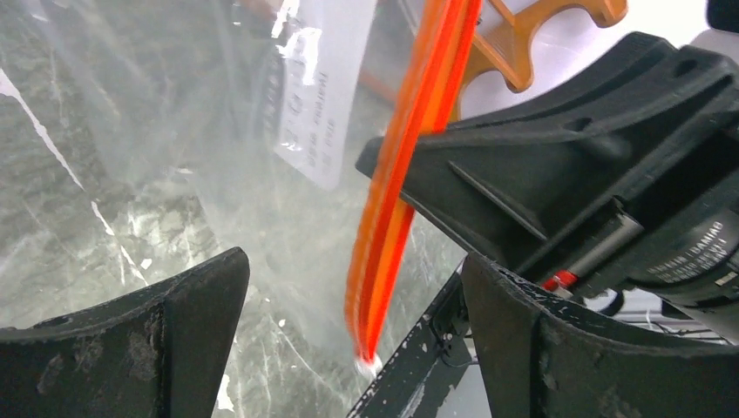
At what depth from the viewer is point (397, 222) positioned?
0.524ft

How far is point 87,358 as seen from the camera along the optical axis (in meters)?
0.07

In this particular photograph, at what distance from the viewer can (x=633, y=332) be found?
2.79 inches

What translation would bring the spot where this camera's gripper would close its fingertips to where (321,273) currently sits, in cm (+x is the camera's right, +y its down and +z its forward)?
(-4.9, 5.4, 28.7)

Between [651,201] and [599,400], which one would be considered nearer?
[599,400]

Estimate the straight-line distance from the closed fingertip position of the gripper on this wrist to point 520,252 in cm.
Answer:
6.8

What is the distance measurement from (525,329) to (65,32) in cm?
40.5

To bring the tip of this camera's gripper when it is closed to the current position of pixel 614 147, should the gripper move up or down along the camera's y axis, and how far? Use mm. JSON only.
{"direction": "up", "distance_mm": 39}

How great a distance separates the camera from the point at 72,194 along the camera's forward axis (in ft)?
0.95

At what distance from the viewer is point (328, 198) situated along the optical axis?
1.541 feet

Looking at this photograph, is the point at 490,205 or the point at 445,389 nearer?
the point at 490,205

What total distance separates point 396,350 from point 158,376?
437 mm

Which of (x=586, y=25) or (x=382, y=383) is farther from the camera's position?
(x=586, y=25)

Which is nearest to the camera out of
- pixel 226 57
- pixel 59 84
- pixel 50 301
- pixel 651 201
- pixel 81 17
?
pixel 651 201

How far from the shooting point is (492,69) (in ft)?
2.11

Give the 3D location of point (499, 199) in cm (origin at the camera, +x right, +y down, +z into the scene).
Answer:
(5.1, -0.4, 14.5)

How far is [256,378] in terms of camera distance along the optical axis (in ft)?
1.17

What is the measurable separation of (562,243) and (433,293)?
443 millimetres

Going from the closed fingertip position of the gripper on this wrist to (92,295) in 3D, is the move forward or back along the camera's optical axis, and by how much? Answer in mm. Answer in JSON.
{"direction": "forward", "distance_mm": 135}

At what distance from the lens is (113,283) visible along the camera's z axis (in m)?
0.29

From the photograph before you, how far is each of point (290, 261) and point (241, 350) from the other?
102 millimetres

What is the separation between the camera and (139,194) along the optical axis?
12.68 inches

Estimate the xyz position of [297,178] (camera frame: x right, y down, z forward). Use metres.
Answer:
(-0.083, -0.039, 0.443)

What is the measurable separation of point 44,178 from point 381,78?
0.45 m

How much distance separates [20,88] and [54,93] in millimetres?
19

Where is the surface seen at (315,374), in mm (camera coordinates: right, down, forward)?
(-57, 176, 403)

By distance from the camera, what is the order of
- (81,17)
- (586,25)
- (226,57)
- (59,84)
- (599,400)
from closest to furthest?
(599,400), (59,84), (81,17), (226,57), (586,25)
